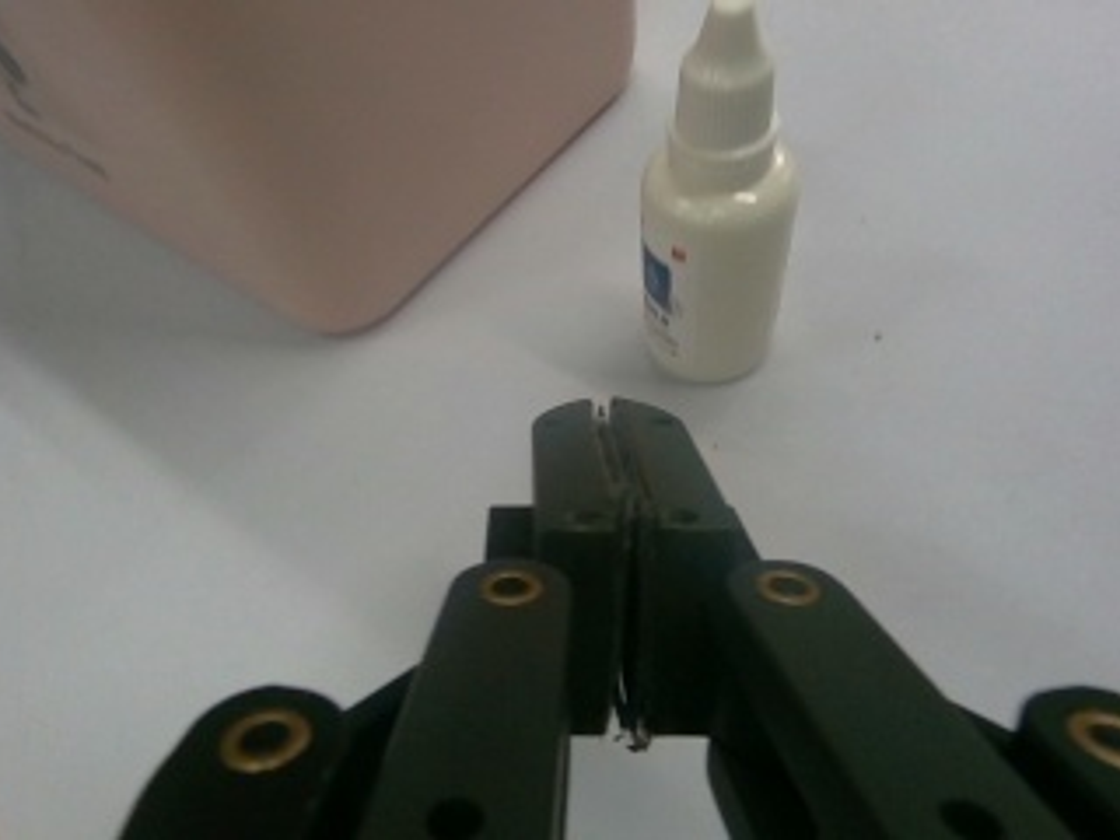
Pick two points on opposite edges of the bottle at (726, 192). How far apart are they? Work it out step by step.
True size ≈ 3.0 cm
Edge pixels: (642, 192), (799, 192)
Size in the image = 799 − 642 = 157 px
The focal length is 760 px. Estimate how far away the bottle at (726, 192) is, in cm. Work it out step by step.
Distance from the camera = focal length × true size / size in the image = 760 × 3.0 / 157 = 14.5 cm
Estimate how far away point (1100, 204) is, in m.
0.198
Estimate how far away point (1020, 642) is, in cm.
14.4
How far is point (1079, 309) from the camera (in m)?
0.181
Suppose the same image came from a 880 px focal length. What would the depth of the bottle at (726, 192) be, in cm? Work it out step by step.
Distance from the camera = focal length × true size / size in the image = 880 × 3.0 / 157 = 16.8 cm
